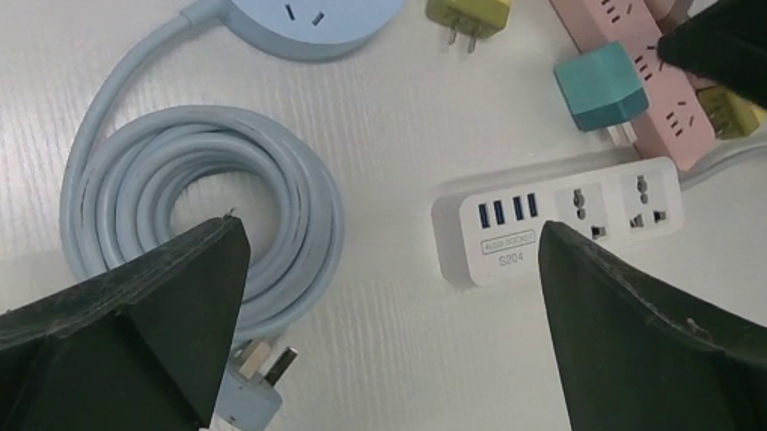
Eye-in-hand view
Gripper's trailing side when heading for the white power strip, camera view: right or left?
left

If the photo were rotated 360 degrees, which side would the teal plug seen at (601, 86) end up on, right or left?
right

